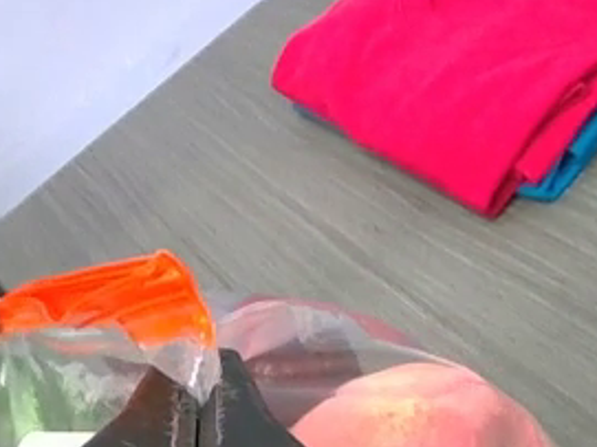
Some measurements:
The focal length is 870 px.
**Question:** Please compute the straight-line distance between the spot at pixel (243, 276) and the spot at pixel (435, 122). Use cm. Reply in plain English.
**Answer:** Straight line: 14.8 cm.

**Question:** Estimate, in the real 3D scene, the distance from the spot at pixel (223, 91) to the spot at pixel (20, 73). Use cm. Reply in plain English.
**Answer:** I get 21.0 cm.

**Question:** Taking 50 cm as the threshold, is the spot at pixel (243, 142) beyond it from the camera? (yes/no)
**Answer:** Yes

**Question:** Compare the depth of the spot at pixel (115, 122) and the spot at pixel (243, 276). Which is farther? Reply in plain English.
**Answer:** The spot at pixel (115, 122) is farther.

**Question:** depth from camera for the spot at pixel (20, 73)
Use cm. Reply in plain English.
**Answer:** The depth is 78.2 cm.

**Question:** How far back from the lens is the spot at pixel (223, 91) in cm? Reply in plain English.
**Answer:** Close to 70.7 cm.

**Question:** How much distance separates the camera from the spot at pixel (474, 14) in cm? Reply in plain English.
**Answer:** It's 55.0 cm away.

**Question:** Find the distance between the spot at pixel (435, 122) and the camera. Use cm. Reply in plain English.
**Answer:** It's roughly 49.4 cm from the lens.

